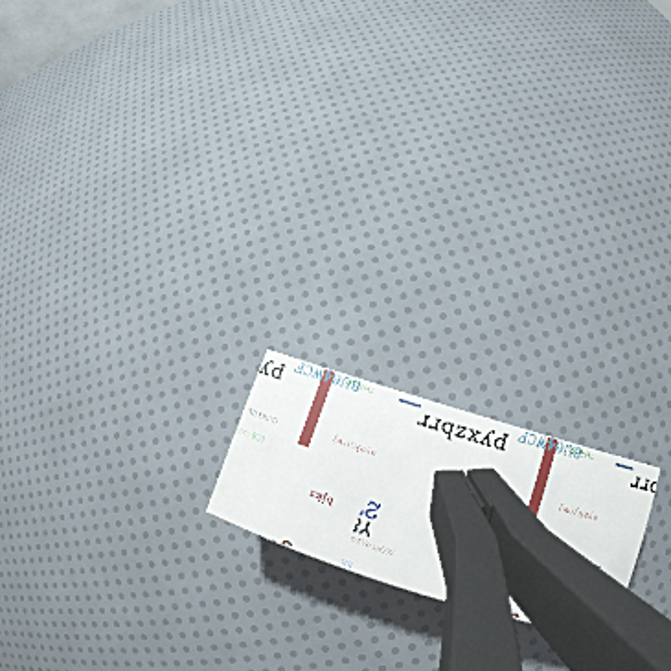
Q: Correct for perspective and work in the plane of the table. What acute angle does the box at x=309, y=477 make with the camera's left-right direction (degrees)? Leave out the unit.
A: 19
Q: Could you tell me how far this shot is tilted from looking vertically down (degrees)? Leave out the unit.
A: 19
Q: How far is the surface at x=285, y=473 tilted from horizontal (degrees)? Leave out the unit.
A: 0
